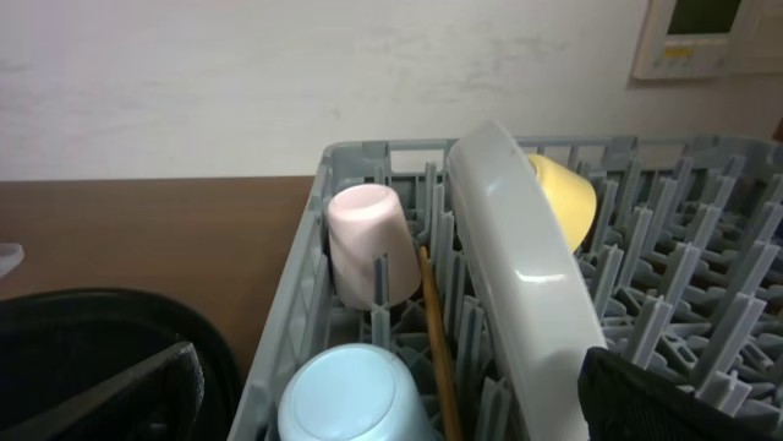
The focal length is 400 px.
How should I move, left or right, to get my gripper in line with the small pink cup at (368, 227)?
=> left
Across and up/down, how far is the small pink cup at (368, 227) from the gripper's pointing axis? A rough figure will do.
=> 2 cm left; 6 cm down
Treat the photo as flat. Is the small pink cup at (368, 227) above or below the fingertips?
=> above
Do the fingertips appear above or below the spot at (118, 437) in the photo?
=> above
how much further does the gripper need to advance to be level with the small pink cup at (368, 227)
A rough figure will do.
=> 20 cm
